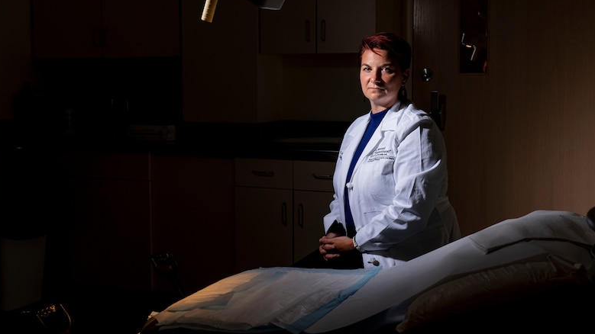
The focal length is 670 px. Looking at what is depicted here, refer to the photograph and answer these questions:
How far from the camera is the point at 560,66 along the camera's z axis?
3.25 meters

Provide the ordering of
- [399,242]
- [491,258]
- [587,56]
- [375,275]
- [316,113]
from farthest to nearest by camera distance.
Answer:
[316,113]
[587,56]
[399,242]
[375,275]
[491,258]

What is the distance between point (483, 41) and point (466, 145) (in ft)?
1.73

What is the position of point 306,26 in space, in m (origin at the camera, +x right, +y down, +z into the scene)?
(0.05, -0.71, 3.39)

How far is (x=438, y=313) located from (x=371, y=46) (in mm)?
1238

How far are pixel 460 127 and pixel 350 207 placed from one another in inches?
57.8

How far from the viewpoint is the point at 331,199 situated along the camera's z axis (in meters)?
3.13

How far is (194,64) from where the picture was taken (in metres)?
3.65

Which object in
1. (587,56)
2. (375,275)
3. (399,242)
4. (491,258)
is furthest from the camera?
(587,56)

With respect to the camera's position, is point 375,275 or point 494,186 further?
point 494,186

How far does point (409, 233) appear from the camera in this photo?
196 cm

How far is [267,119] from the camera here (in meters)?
3.67

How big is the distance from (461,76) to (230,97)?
1213 mm

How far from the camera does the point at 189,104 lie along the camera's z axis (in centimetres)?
369

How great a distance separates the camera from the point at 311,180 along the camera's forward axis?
10.4 feet

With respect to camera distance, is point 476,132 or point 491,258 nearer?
point 491,258

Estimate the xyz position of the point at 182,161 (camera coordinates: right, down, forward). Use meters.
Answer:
(-0.59, -0.03, 3.46)

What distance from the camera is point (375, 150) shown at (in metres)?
2.08

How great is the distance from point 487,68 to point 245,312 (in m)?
2.60

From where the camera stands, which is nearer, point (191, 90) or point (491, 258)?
point (491, 258)

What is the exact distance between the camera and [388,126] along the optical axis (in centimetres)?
207

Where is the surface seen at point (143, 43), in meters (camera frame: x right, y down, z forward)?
(-0.86, -0.69, 3.73)

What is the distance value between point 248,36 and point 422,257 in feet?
8.02
